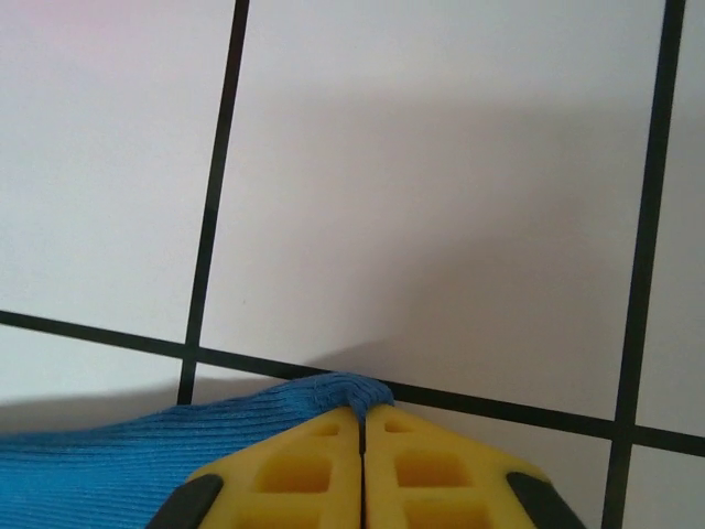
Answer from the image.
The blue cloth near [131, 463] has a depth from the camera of 10.6 centimetres.
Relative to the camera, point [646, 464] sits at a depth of 8.9 centimetres.
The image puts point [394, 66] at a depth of 10.2 centimetres.
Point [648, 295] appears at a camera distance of 9.0 centimetres.
